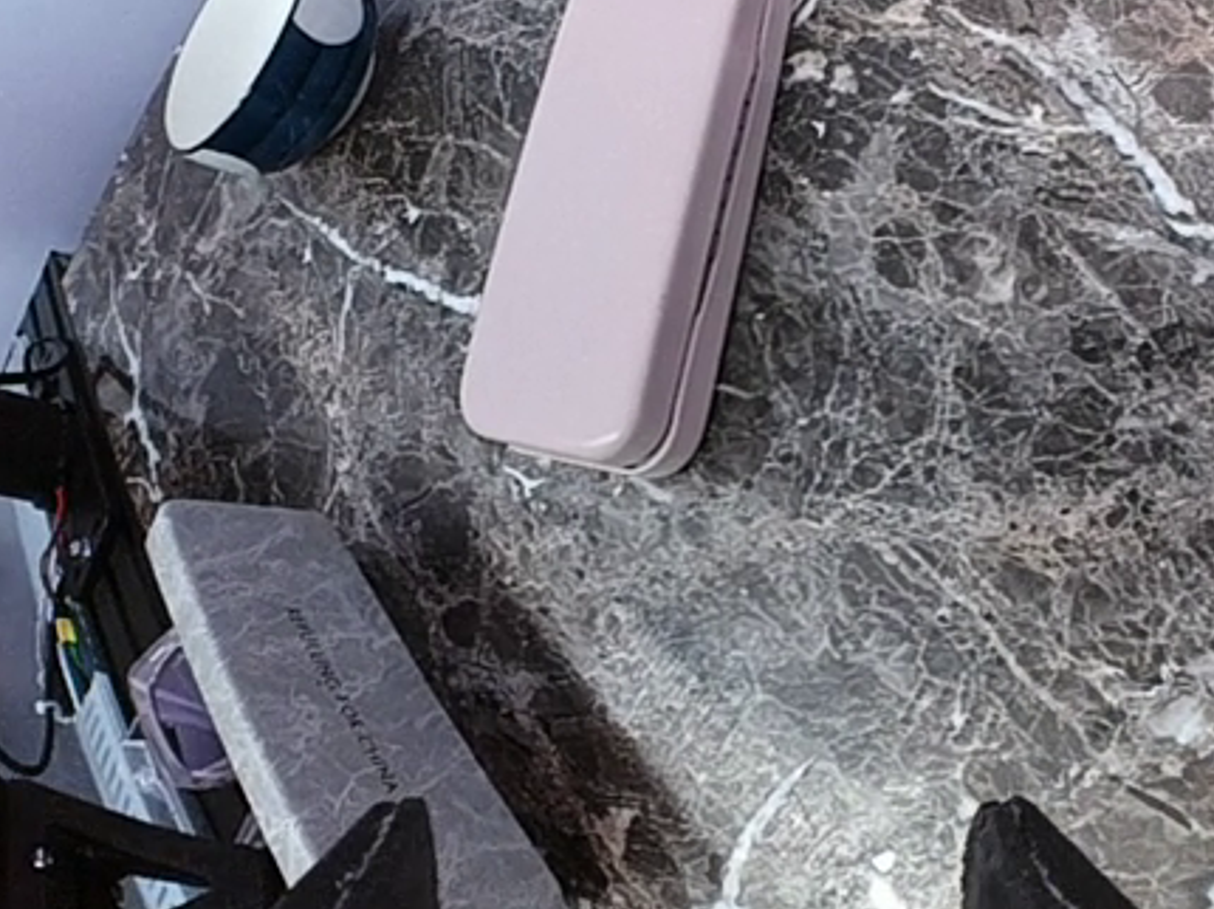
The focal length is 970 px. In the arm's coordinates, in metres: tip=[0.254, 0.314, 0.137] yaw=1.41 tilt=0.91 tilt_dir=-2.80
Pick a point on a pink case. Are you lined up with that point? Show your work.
Pink case: pixel (599, 331)
Where the gripper would land if lowered vertically: (1005, 751)
Gap right in the image ≈ -0.091 m
Gap up in the image ≈ 0.108 m
Image right, in the arm's axes = (cos(yaw), sin(yaw)) = (cos(1.41), sin(1.41)) = (0.160, 0.987)
Image up, in the arm's axes = (-sin(yaw), cos(yaw)) = (-0.987, 0.160)
Move = gap right × image right + gap up × image up = -0.091 × (0.160, 0.987) + 0.108 × (-0.987, 0.160) = (-0.121, -0.073) m
Target = tip + move = (0.254, 0.314) + (-0.121, -0.073) = (0.133, 0.241) m
Length of the move = √((-0.121)² + (-0.073)²) = 0.141 m
Lined up (within 0.02 m)? 0.141 ≥ 0.02, so no
